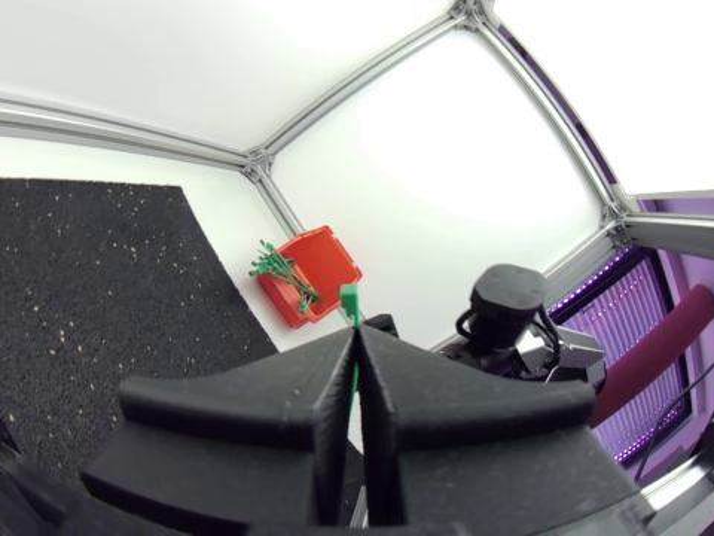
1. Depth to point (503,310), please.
About 9.5 inches.
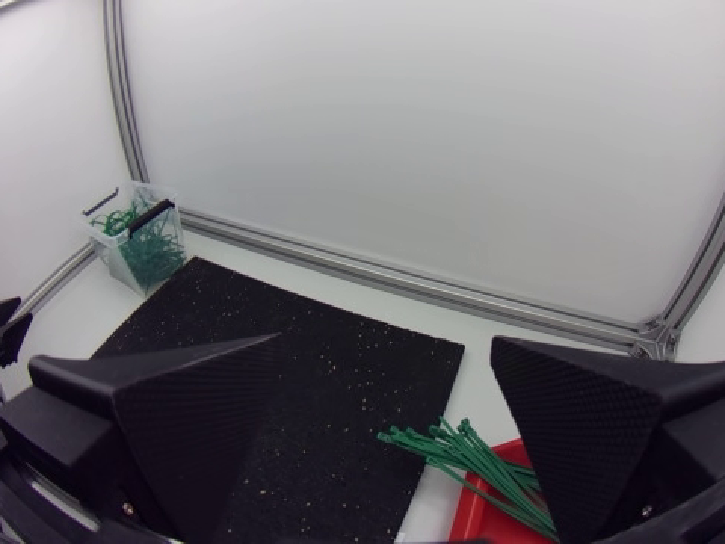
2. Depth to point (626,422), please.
About 1.9 inches.
